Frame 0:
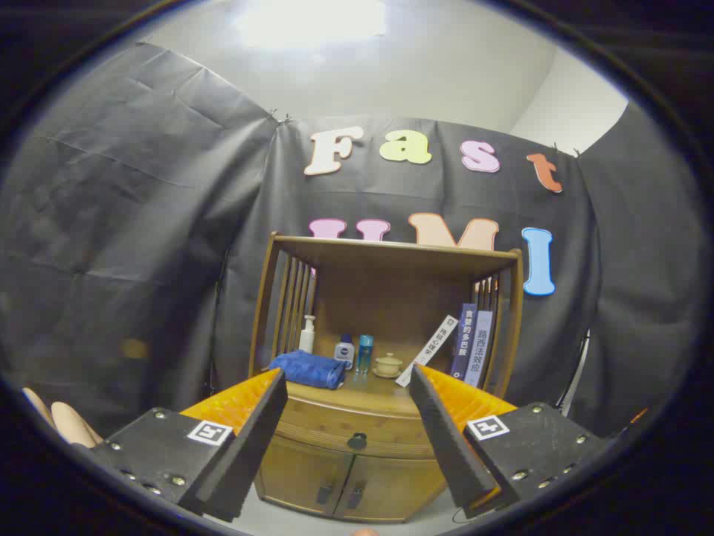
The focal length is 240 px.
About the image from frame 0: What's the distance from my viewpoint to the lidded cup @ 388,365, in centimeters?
Around 62.7 cm.
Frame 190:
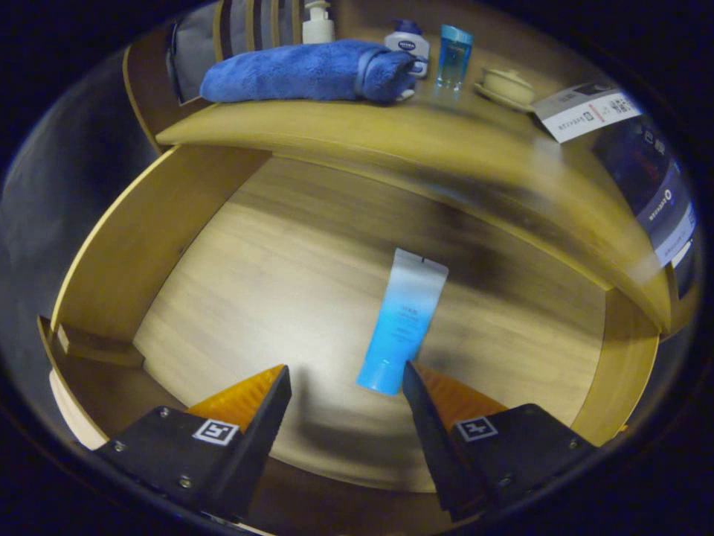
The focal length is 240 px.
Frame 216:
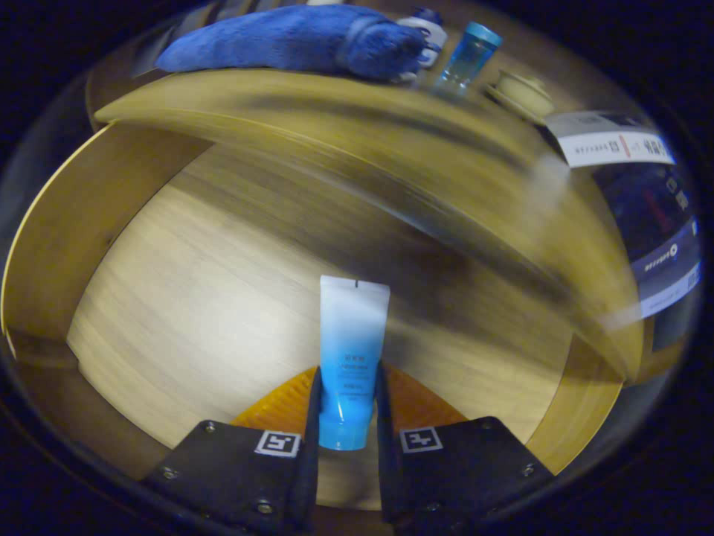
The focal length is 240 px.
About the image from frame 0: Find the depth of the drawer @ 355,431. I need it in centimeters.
Around 37.5 cm.
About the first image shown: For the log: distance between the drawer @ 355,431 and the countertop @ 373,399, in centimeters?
Estimated: 11.0 cm.
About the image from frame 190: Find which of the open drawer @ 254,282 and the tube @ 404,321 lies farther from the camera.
Looks like the open drawer.
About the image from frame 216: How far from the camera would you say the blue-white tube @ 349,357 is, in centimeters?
It's 12.1 cm away.
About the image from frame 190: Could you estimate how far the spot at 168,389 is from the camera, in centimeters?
It's about 14.6 cm away.
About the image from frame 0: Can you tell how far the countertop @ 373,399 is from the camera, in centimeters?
The camera is 47.0 cm from the countertop @ 373,399.
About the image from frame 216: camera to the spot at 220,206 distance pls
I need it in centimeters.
Estimated at 17.1 cm.
